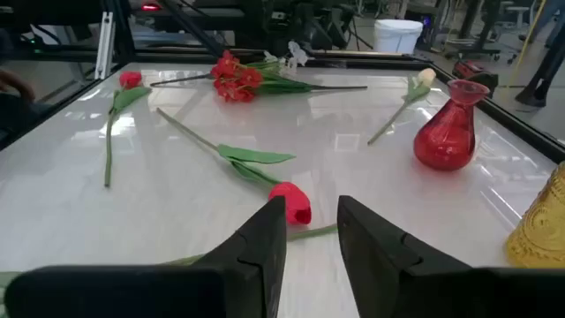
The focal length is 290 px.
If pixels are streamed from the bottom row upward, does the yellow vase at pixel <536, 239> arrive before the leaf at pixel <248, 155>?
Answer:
Yes
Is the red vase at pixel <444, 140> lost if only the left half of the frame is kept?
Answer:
Yes
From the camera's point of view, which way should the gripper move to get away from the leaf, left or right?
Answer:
Right
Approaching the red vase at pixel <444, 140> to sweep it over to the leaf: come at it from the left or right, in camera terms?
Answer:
Right
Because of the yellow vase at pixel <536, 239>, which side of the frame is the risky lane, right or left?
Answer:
Right
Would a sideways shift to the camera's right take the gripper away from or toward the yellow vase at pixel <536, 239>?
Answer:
Toward
